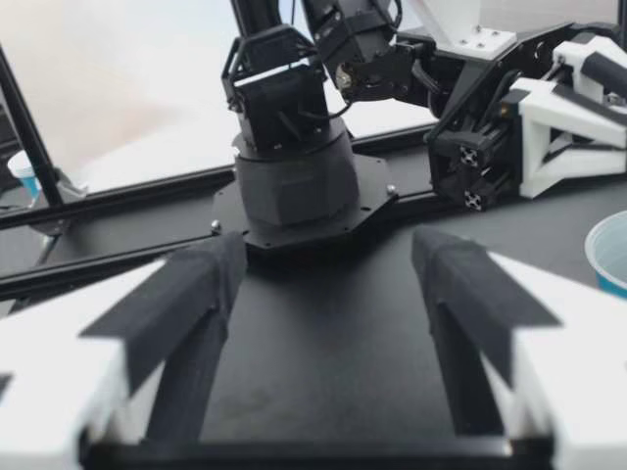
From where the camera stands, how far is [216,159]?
862 millimetres

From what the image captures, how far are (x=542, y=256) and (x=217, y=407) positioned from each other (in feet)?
1.050

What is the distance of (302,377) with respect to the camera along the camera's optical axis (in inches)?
19.14

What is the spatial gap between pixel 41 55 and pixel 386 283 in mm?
508

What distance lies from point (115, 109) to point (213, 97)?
0.127 meters

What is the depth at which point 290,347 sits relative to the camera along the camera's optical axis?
52.0cm

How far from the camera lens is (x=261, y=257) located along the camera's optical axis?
65.0 centimetres

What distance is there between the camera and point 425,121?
860mm

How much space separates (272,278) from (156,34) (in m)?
0.365

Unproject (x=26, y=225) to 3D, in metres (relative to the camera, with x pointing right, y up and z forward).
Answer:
(-0.374, 0.024, 0.821)

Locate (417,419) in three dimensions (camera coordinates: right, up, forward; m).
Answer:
(0.074, -0.121, 0.431)

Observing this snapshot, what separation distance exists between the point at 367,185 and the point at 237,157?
0.152m

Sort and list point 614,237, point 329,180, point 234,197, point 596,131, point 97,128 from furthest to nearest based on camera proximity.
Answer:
point 97,128 > point 234,197 > point 329,180 > point 614,237 > point 596,131

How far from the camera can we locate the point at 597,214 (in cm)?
61.3

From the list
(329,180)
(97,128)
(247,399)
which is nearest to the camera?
(247,399)

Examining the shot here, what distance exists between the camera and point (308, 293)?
582 millimetres

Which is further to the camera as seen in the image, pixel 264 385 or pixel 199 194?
pixel 199 194

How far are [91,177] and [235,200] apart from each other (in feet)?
0.832

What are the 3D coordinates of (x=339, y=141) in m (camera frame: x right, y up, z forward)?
(0.029, 0.103, 0.624)

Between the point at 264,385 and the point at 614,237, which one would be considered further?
the point at 264,385

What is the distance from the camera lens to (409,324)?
20.41 inches

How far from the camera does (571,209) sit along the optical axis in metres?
0.631

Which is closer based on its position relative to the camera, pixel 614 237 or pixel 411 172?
pixel 614 237
